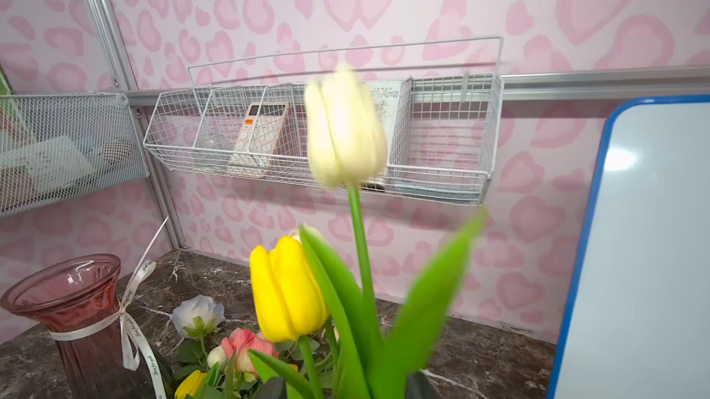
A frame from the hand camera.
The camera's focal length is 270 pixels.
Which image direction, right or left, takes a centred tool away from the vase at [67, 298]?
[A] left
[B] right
B
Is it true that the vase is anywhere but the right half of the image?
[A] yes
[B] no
A
